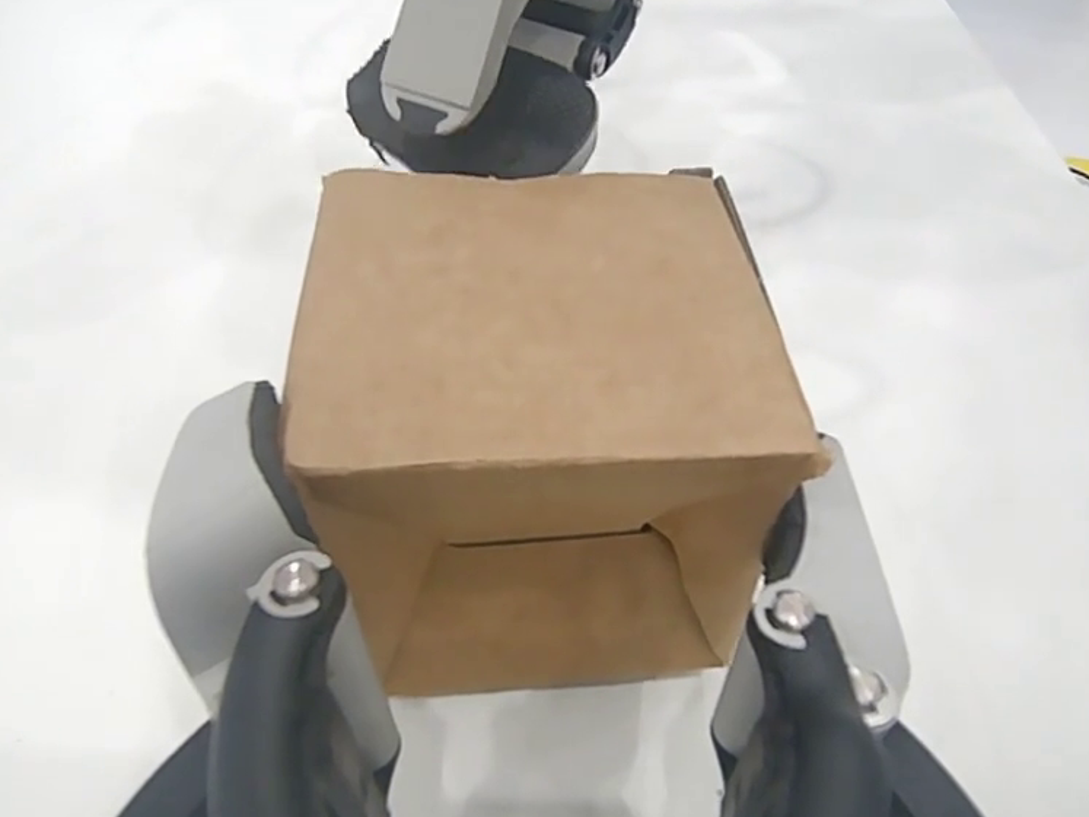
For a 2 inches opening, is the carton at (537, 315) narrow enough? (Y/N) N
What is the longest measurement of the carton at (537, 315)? Approx. 4.1 inches
